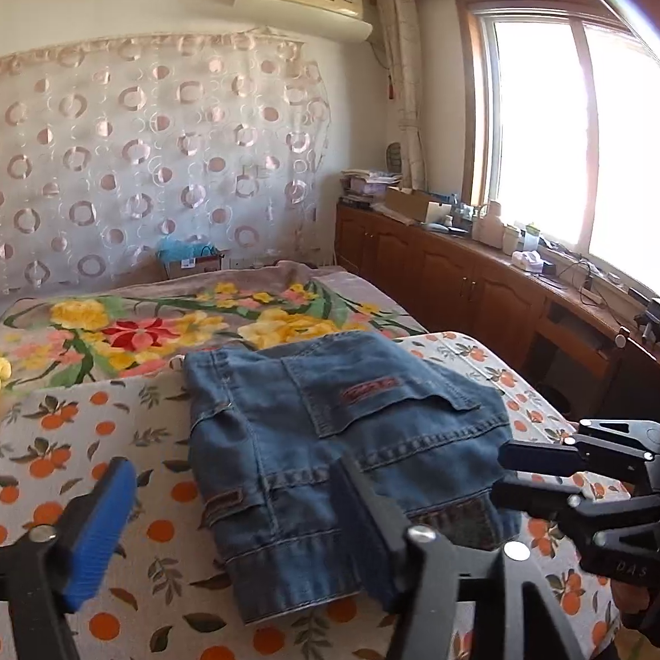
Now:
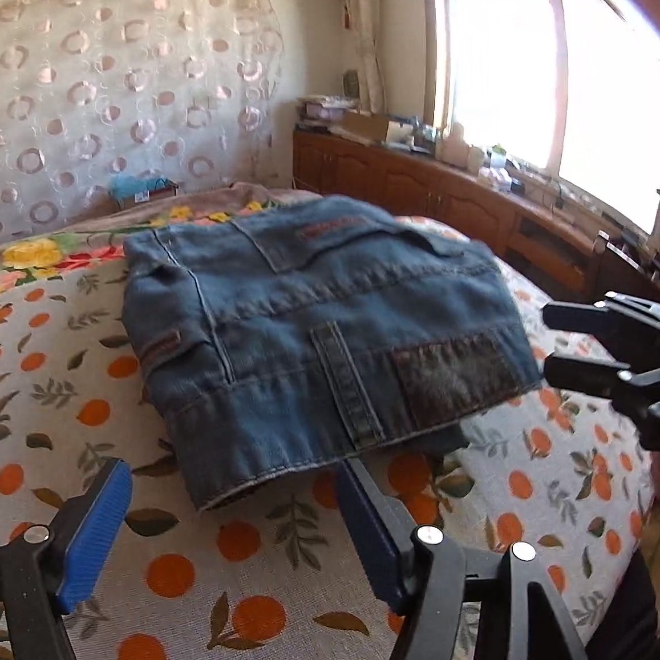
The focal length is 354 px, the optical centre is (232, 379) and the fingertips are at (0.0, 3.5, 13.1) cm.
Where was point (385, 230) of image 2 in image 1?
[414, 397]
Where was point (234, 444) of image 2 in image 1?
[276, 585]
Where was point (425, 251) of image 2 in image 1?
[444, 411]
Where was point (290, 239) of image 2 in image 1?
[333, 398]
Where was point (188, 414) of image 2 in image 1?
[244, 559]
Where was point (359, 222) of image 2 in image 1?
[393, 385]
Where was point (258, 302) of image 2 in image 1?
[303, 471]
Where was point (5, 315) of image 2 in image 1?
[71, 414]
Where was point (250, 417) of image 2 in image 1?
[289, 567]
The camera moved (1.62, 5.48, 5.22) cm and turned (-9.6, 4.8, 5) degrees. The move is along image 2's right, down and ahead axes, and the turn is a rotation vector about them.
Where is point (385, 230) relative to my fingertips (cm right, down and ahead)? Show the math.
Match in image 1: (414, 397)
Lens distortion: too large to triangulate
Estimated depth: about 20.0 cm
Right of the camera: about 10.0 cm
Down from the camera: about -9.7 cm
From the fingertips = (right, down, depth) - fingertips = (10.0, -9.7, 20.0) - (0.0, 3.5, 13.1) = (10.0, -13.2, 6.9) cm
Between the fingers? no
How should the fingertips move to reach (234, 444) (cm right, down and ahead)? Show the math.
Match in image 1: (276, 585)
Lens distortion: too large to triangulate
Estimated depth: about 13.2 cm
Right of the camera = (x - centre x) * depth / focal length = (234 - 232) * 13.2 / 354 = 0.1 cm
Down from the camera = (y - centre y) * depth / focal length = (444 - 379) * 13.2 / 354 = 2.4 cm
From the fingertips = (right, down, depth) - fingertips = (0.1, 2.4, 13.2) - (0.0, 3.5, 13.1) = (0.1, -1.1, 0.1) cm
Between the fingers? yes
